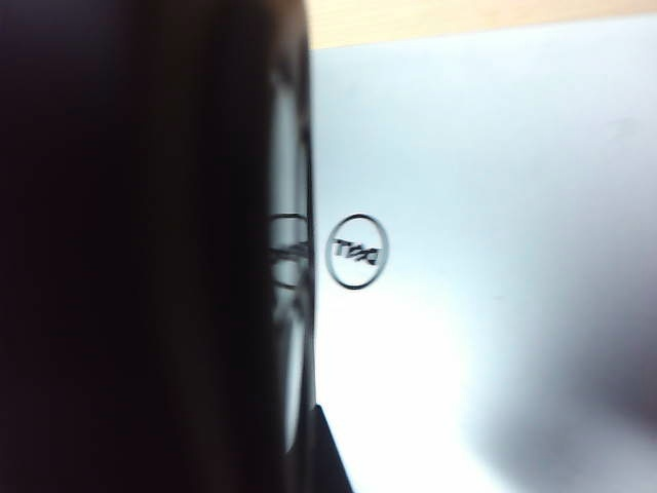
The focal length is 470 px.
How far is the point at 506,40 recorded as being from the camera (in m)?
0.209

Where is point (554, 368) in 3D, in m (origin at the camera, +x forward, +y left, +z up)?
(0.175, -0.082, -0.046)

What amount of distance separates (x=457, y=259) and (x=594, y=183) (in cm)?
6.1

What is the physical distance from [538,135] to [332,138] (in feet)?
0.378

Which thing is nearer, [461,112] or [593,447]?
[593,447]

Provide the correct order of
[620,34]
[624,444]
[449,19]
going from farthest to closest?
[449,19] → [620,34] → [624,444]

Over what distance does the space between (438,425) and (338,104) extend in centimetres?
17.8

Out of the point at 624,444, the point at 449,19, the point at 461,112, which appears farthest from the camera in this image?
the point at 449,19

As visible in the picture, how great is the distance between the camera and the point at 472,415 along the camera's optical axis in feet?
0.633

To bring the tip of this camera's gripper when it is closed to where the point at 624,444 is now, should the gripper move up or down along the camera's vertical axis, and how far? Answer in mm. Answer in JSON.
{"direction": "down", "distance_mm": 30}

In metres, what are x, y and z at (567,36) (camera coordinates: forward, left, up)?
(0.192, -0.095, 0.085)

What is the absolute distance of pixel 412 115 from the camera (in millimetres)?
235

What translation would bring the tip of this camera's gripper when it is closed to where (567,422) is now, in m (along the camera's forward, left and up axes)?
(0.074, -0.093, -0.027)

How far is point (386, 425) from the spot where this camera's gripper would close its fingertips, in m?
0.136

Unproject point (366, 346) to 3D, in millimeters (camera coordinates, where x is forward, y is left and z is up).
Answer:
(232, -16, -51)

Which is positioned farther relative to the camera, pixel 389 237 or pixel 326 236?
pixel 326 236

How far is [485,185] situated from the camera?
0.672ft

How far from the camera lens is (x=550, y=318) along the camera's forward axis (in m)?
0.179

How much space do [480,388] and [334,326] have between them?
0.084 metres

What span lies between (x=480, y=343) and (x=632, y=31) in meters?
0.134

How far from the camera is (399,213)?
0.231 metres

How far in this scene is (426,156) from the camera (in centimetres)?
22.6

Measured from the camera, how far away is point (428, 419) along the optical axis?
0.674ft

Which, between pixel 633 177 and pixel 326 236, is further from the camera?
pixel 326 236

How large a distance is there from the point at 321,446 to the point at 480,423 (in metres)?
0.127

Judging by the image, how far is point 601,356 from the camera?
16.6cm
